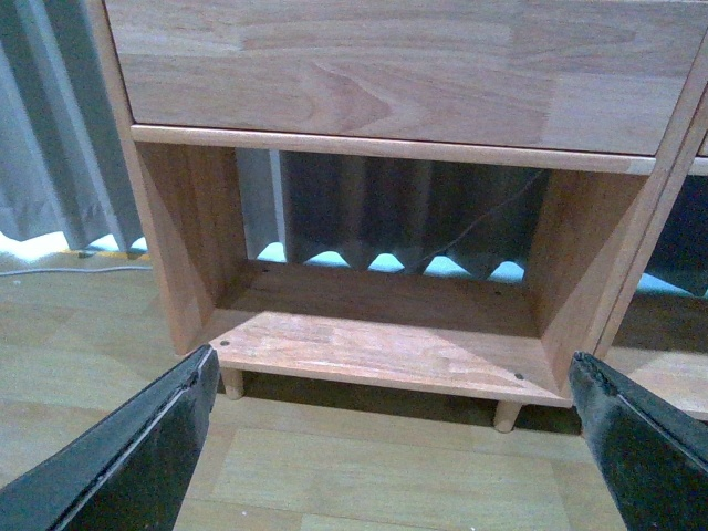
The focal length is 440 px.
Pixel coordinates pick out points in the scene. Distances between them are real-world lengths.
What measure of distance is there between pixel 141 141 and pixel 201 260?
0.834ft

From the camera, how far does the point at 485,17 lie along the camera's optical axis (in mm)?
389

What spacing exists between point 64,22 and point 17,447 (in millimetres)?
742

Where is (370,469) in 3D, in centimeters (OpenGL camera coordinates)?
(2.5, -30.3, -67.4)

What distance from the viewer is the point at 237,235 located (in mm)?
856

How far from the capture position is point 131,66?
0.460 m

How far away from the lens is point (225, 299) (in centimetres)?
81.8

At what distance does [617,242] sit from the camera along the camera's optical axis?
0.507m

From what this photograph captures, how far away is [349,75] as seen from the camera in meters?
0.432

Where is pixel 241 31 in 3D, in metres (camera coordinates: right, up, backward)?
(-0.109, 0.234, -0.426)

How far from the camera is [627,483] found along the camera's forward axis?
8.3cm

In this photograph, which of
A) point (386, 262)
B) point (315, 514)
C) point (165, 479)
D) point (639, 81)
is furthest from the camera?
point (386, 262)

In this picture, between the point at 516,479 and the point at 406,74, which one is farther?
the point at 516,479

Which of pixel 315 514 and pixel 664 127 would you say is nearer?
pixel 664 127

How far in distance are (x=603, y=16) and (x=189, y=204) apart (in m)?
0.548

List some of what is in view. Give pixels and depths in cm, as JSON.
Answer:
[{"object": "shelf", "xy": [178, 221], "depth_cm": 62.6}]

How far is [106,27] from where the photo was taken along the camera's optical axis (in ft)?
1.451

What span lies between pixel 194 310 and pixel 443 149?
0.471 metres
